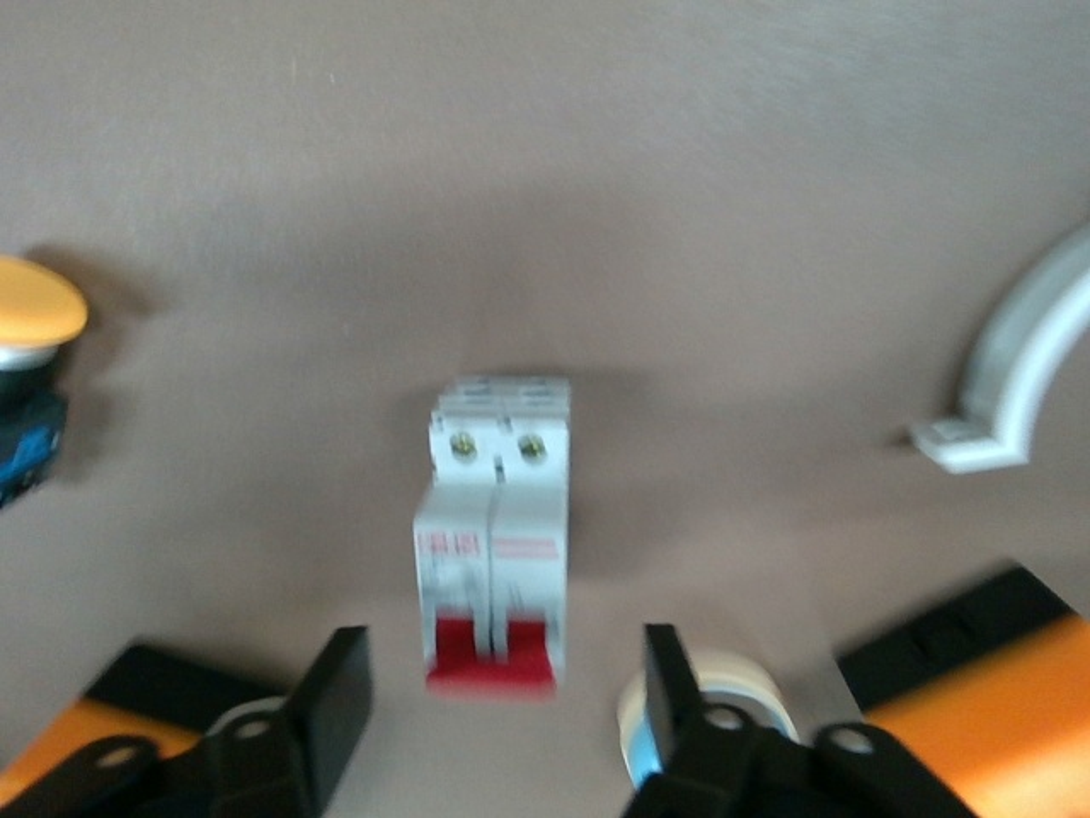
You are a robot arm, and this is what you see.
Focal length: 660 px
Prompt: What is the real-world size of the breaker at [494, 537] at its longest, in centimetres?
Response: 9.3 cm

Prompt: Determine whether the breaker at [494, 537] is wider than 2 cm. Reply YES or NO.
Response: YES

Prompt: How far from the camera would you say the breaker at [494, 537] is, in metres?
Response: 0.156 m

